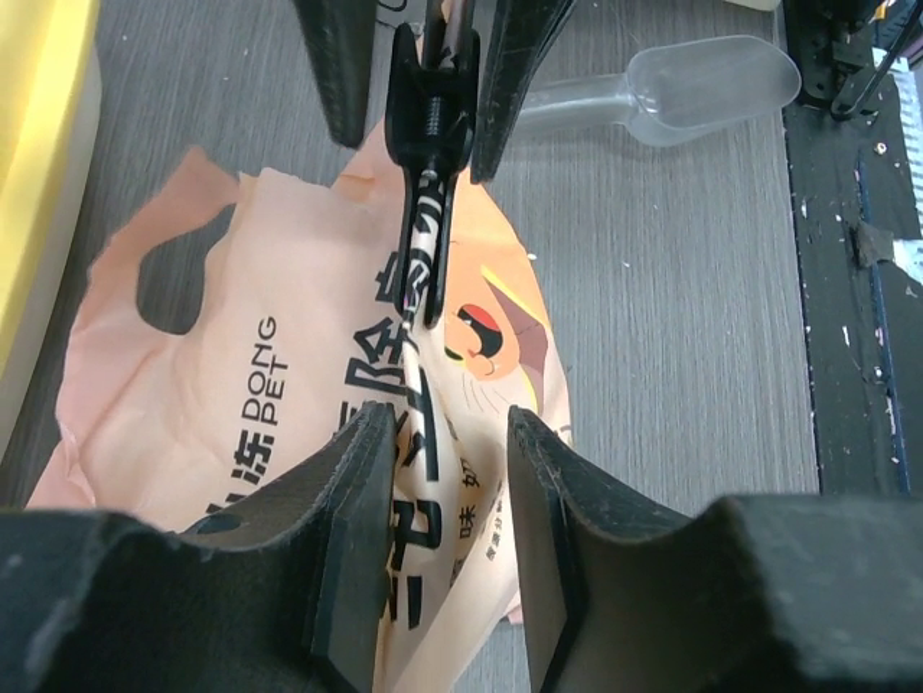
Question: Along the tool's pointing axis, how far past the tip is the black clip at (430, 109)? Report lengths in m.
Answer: 0.057

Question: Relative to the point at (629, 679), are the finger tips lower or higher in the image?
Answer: Higher.

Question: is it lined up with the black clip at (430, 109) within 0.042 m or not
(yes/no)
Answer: No.

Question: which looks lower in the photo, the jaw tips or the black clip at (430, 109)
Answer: The jaw tips.

